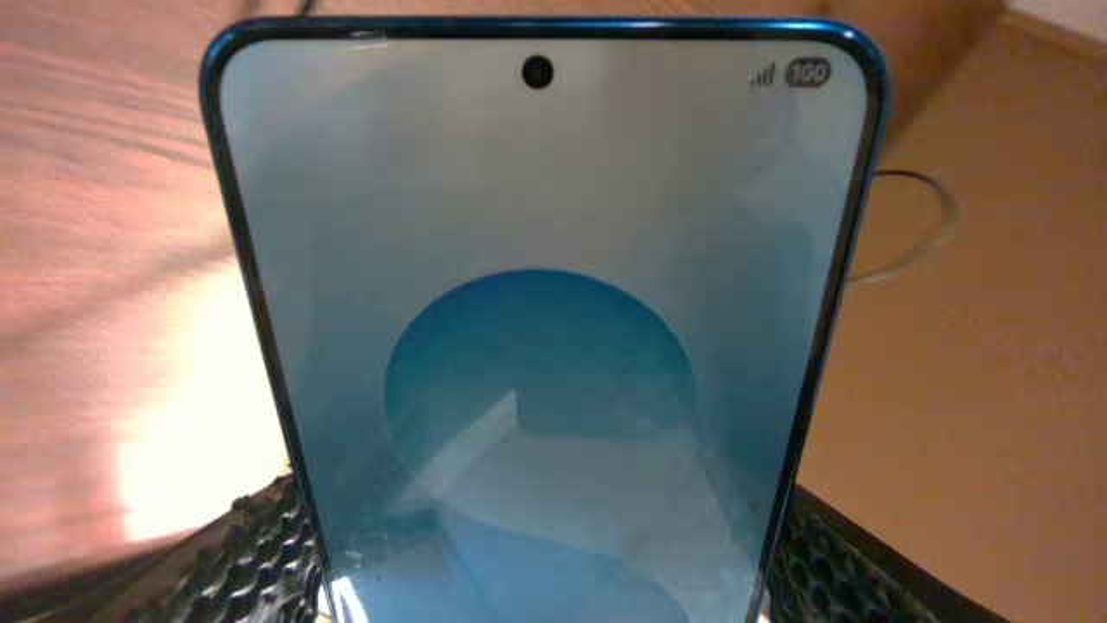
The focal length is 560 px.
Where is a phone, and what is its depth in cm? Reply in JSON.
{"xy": [543, 198], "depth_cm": 6.6}
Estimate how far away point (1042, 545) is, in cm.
65.7
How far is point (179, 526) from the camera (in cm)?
39.8
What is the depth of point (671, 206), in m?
0.066
